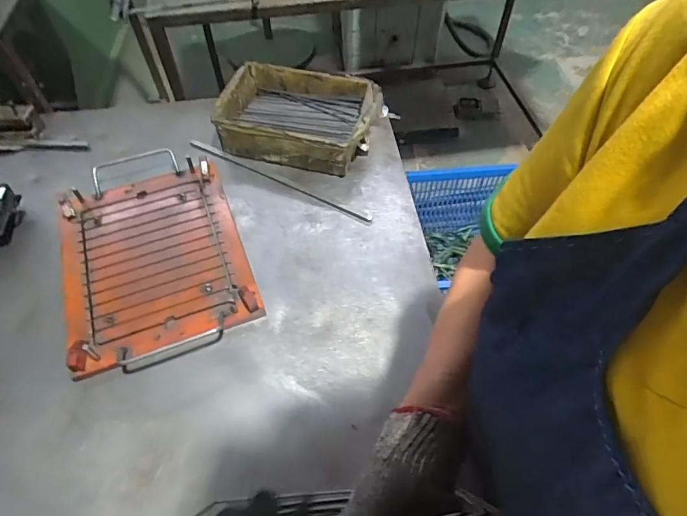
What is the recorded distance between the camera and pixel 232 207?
2.371 feet

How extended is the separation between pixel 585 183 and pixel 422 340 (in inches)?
15.51

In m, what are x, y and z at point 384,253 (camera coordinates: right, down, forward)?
(0.061, -0.006, 0.682)

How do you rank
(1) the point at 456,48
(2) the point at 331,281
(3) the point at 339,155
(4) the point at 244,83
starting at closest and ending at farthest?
(2) the point at 331,281, (3) the point at 339,155, (4) the point at 244,83, (1) the point at 456,48

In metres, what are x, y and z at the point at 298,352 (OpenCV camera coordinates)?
(-0.059, 0.123, 0.591)

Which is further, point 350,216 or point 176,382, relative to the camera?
point 350,216

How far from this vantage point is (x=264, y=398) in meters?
0.555

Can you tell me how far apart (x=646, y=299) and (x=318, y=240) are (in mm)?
537

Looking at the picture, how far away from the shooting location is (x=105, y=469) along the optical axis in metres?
0.511

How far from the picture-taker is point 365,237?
698 millimetres

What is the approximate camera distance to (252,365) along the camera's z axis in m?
0.581

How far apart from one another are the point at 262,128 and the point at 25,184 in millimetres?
442

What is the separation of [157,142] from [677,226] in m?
0.829

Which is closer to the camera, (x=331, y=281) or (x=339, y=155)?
(x=331, y=281)

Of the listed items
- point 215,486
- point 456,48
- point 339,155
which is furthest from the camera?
point 456,48

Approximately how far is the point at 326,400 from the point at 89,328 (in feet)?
1.068

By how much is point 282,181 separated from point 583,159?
56.4 cm

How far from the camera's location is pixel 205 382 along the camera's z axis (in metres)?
0.569

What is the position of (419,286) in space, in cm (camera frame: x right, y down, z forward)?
(10.8, 4.1, 65.1)

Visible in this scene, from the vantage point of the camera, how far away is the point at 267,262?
663 mm

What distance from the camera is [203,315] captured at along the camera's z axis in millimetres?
608

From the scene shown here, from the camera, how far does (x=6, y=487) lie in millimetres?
486

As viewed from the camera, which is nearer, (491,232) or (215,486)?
(491,232)
